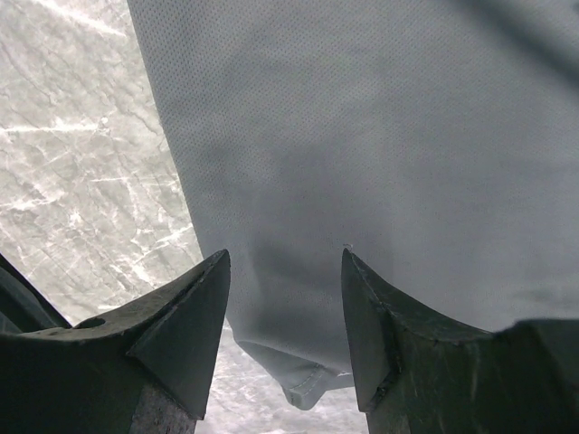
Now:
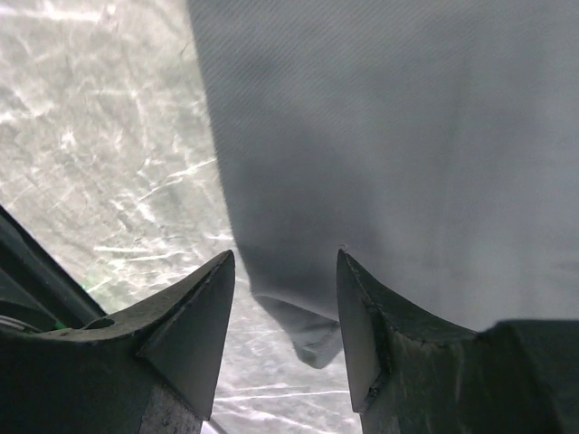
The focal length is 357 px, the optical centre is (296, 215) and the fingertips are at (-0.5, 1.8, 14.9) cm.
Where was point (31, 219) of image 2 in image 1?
[46, 285]
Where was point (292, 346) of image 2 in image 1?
[282, 390]
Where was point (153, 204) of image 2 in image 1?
[146, 266]
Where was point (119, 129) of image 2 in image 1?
[115, 207]
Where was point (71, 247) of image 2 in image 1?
[80, 307]
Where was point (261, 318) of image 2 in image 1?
[250, 364]
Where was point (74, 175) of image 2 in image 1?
[81, 246]
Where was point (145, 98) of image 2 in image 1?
[133, 181]
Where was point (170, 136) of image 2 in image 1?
[155, 210]
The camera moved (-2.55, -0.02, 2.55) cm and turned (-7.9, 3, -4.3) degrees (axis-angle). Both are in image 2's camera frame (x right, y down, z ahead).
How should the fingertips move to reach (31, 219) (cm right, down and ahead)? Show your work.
Match in image 1: (46, 285)
Lens distortion: small
With the camera's turn undone = (46, 285) rotated by (7.9, -3, 4.3) degrees = (18, 217)
Shift in x = 18 - 31 = -13 px
Pixels from centre = 18 - 296 = -278 px
Depth = (focal length * move right - pixels from centre * move ahead) / shift = (357 * (-2.55) - (-278) * 2.55) / (-13) = (-910.35 - (-708.9)) / (-13) = -201.45 / (-13) = 15.5 cm
Right of the camera: about -11.7 cm
Down from the camera: about 0.2 cm
From the fingertips = (right, down, depth) - fingertips = (-11.7, 0.2, 15.5) - (-0.5, 1.8, 14.9) = (-11.2, -1.6, 0.6) cm
Between the fingers? no
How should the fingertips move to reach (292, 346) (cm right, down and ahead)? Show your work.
Match in image 1: (282, 390)
Lens distortion: small
With the camera's turn undone = (282, 390) rotated by (7.9, -3, 4.3) degrees = (254, 331)
Shift in x = 254 - 292 = -38 px
Pixels from centre = 254 - 296 = -42 px
Depth = (focal length * move right - pixels from centre * move ahead) / shift = (357 * (-2.55) - (-42) * 2.55) / (-38) = (-910.35 - (-107.1)) / (-38) = -803.25 / (-38) = 21.1 cm
Right of the camera = (x - centre x) * depth / focal length = (292 - 296) * 21.1 / 357 = -0.2 cm
Down from the camera = (y - centre y) * depth / focal length = (346 - 215) * 21.1 / 357 = 7.7 cm
From the fingertips = (right, down, depth) - fingertips = (-0.2, 7.7, 21.1) - (-0.5, 1.8, 14.9) = (0.3, 5.9, 6.2) cm
Between the fingers? no
